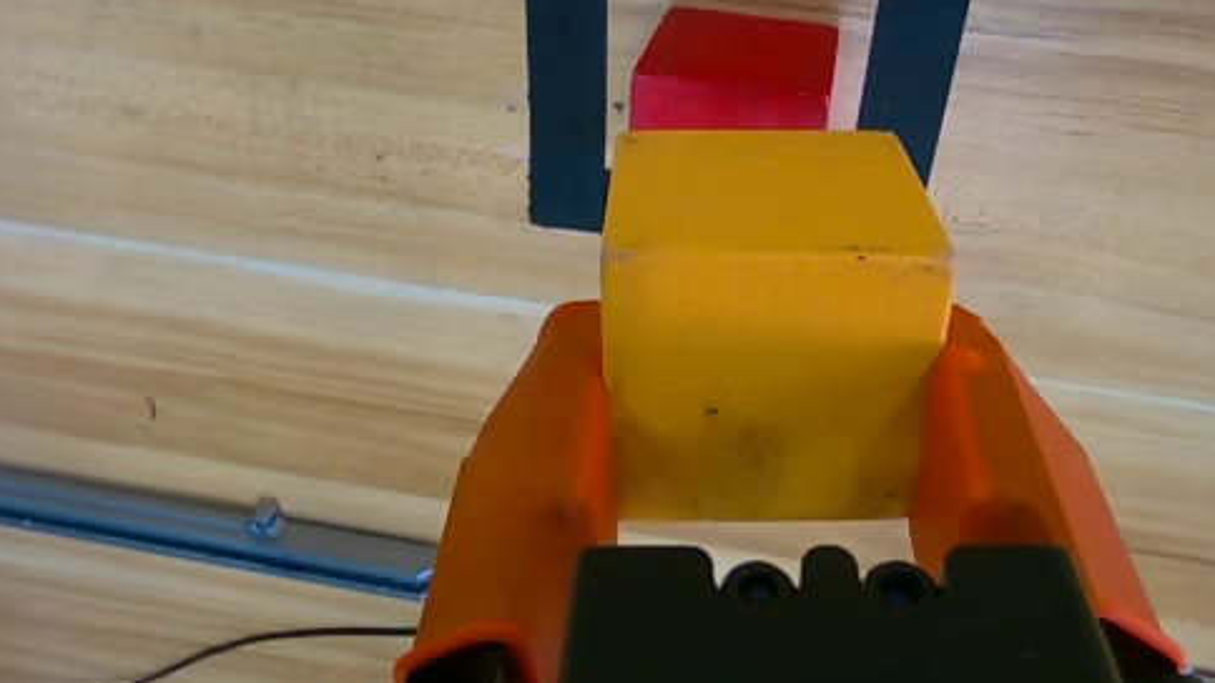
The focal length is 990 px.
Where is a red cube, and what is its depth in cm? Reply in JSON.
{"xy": [734, 71], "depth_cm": 20.0}
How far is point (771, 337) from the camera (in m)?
0.12
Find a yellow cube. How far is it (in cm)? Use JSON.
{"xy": [774, 320], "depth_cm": 12.3}
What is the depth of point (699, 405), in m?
0.13
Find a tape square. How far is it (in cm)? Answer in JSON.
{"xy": [563, 31], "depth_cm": 23.5}
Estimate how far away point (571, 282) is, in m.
0.28
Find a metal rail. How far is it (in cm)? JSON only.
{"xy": [141, 521], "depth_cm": 35.1}
